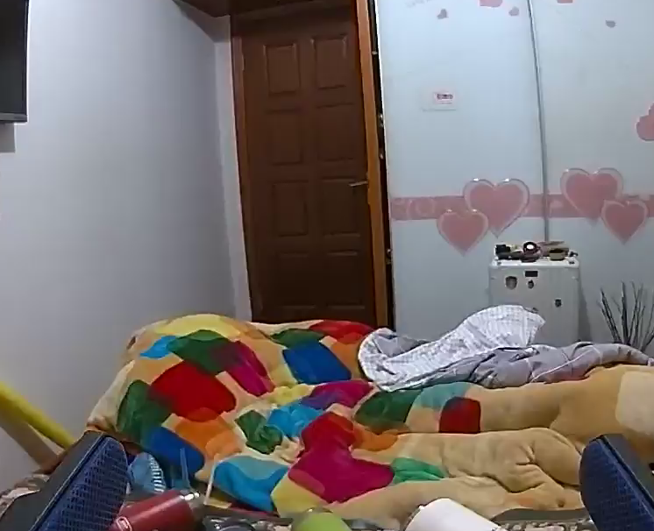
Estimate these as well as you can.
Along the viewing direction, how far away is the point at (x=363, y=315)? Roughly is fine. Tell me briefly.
3.1 meters or so.
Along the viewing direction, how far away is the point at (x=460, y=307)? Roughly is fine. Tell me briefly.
2.4 meters or so.
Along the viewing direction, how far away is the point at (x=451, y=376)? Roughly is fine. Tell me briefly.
1.1 meters or so.
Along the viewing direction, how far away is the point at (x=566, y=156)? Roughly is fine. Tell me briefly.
2.2 meters or so.
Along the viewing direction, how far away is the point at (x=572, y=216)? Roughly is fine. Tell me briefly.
2.2 meters or so.
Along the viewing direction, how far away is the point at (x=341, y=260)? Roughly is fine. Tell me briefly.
3.1 meters or so.
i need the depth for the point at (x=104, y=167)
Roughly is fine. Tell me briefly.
Depth: 2.1 meters.
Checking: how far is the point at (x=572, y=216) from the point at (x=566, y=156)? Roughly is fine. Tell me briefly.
Somewhere around 0.3 meters.
